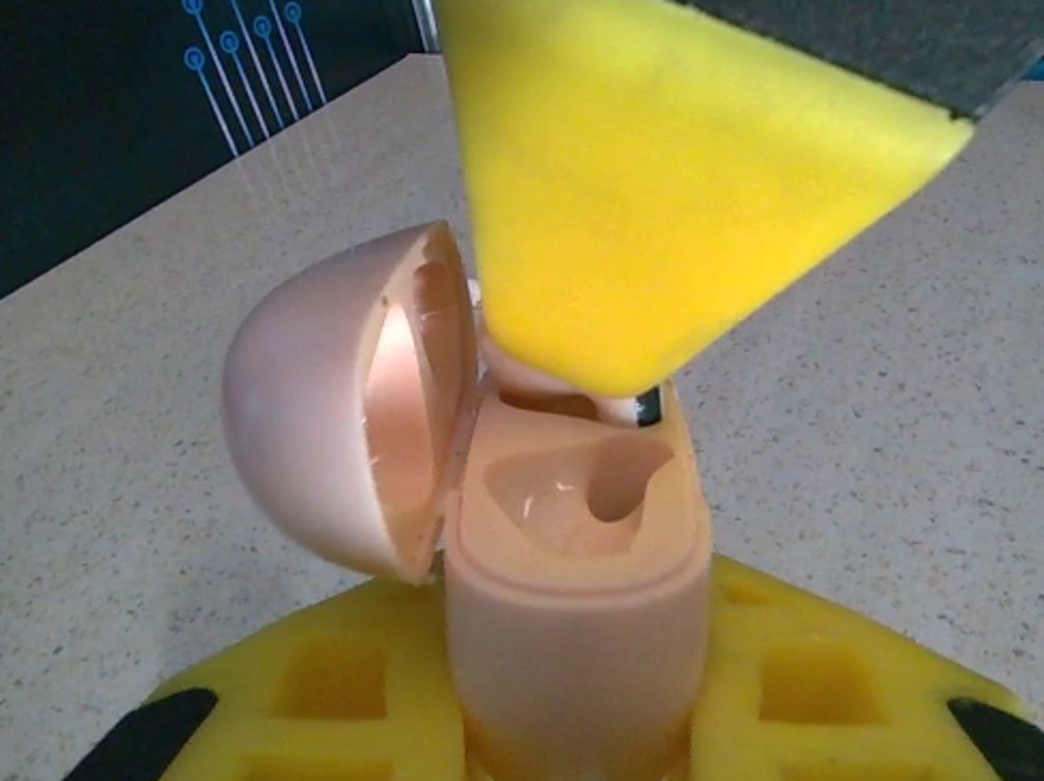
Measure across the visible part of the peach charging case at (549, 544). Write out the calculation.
Real span ≈ 4.7 cm
Opposite edges: (312, 269), (691, 709)
Span in pixels = √((691 - 312)² + (709 - 269)²) = 581 px
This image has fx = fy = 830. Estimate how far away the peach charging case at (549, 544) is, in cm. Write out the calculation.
Depth = focal length × real span / span in pixels = 830 × 4.7 / 581 = 6.7 cm
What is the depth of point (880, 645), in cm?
6.7
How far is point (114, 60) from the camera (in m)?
0.60
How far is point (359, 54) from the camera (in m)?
0.81
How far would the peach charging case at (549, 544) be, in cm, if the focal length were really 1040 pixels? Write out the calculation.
Depth = focal length × real span / span in pixels = 1040 × 4.7 / 581 = 8.4 cm
